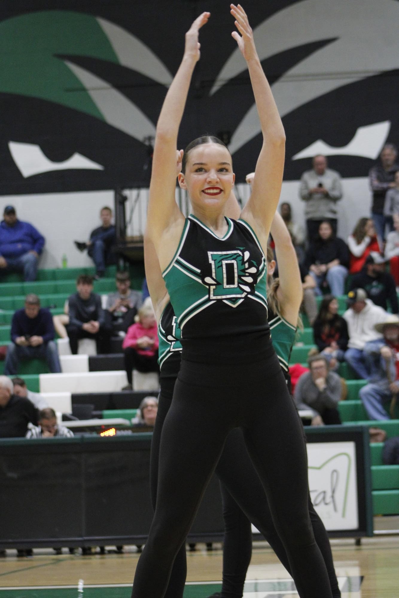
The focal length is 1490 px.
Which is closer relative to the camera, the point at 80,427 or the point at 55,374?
the point at 80,427

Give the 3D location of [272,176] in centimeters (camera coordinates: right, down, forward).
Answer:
(24, -41, 498)

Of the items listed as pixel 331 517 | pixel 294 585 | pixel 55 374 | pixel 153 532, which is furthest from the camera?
pixel 55 374

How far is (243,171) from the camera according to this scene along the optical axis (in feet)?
81.2

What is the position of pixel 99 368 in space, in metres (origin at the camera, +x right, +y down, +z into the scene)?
(-1.27, 0.87, 18.86)

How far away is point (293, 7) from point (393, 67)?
1944mm

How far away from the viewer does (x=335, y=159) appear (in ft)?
80.9

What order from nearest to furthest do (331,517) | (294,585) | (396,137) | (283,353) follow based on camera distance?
(283,353) → (294,585) → (331,517) → (396,137)

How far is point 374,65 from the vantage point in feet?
80.7

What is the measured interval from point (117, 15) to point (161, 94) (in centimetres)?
153

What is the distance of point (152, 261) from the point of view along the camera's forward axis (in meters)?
5.84

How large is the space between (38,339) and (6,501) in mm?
6543

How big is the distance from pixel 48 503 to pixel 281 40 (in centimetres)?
1449

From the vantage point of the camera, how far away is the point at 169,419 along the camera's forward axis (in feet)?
15.1

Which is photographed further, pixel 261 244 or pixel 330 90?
pixel 330 90

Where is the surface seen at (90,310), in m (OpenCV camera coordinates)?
(-1.40, 0.15, 19.14)

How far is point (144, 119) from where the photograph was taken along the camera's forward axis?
82.5 ft

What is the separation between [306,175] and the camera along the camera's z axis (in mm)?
22660

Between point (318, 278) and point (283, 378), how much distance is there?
16.4 meters

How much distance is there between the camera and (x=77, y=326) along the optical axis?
62.6 feet

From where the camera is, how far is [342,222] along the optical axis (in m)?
24.3

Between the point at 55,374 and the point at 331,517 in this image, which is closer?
the point at 331,517

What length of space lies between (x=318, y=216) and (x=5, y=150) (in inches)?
238
